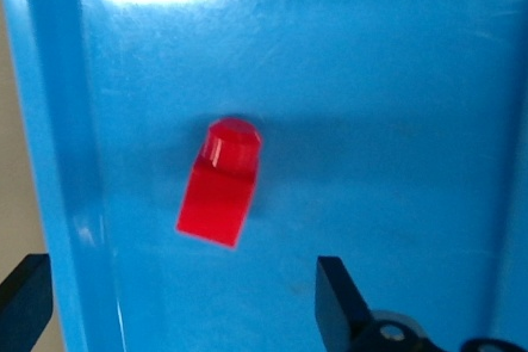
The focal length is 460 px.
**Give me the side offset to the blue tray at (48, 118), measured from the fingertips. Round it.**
Left: 7 cm

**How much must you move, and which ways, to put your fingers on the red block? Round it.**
Right: 1 cm, up: 2 cm and forward: 5 cm

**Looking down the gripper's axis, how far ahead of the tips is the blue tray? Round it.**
6 cm

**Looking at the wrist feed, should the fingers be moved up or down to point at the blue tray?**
Up

